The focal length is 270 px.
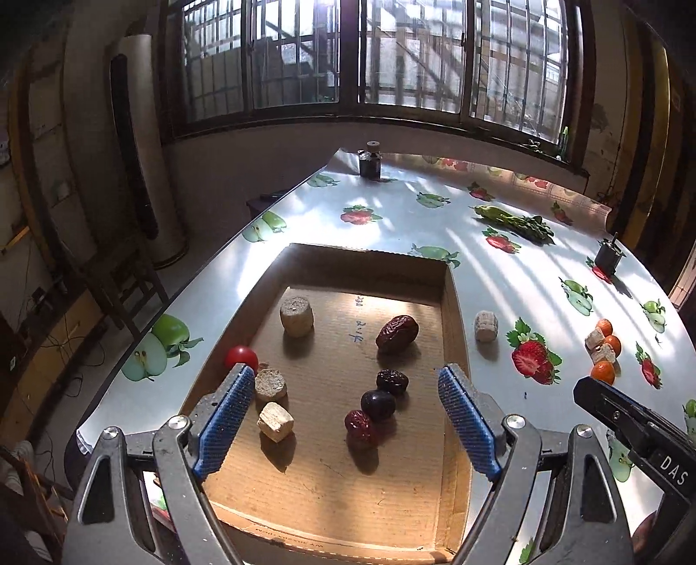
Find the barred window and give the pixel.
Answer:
(370, 57)

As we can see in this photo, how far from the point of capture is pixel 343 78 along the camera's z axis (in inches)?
43.74

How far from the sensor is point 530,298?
0.312 metres

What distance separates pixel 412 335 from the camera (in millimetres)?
244

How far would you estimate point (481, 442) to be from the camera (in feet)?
0.216

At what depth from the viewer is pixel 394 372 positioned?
0.708ft

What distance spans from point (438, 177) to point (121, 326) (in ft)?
5.785

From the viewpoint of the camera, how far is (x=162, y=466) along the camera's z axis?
0.047 metres

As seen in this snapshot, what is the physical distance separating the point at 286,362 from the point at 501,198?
0.682 metres

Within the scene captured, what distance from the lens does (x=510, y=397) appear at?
0.681ft

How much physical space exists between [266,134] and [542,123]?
156.0cm

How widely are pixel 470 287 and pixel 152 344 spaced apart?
0.388m

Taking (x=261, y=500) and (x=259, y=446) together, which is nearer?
(x=261, y=500)

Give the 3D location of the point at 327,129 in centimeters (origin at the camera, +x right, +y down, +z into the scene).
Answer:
(-10.3, -85.0, 120.0)

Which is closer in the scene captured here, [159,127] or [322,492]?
[322,492]

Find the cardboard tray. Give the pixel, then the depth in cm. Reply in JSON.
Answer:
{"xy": [453, 304], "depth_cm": 26.1}

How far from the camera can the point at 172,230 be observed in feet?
5.277

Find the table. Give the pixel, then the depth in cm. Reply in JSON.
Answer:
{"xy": [435, 226], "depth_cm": 45.2}

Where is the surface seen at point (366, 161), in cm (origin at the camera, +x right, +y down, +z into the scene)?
(4.9, -34.0, 62.9)
